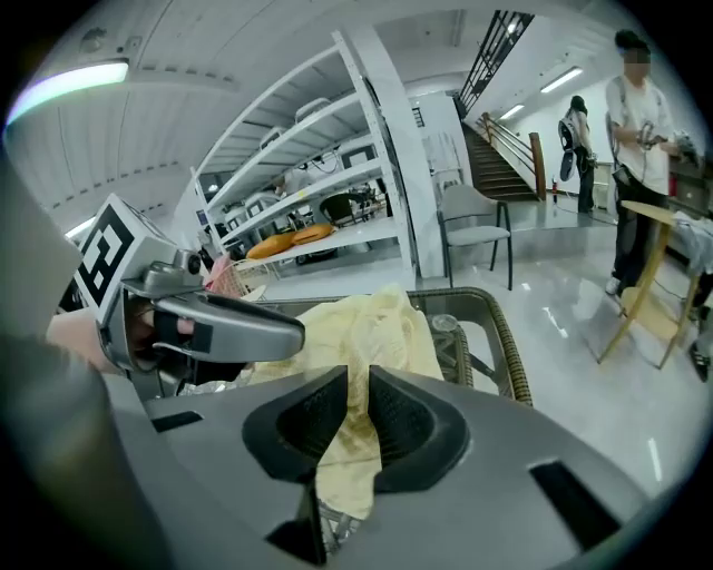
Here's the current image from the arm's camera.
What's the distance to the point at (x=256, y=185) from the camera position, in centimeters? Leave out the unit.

150.7

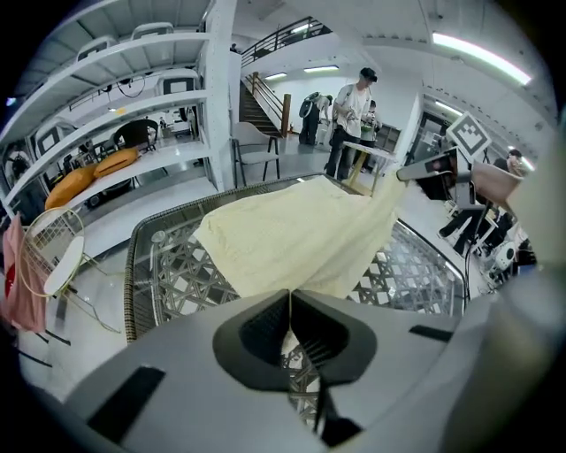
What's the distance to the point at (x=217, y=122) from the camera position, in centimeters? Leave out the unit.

99.7

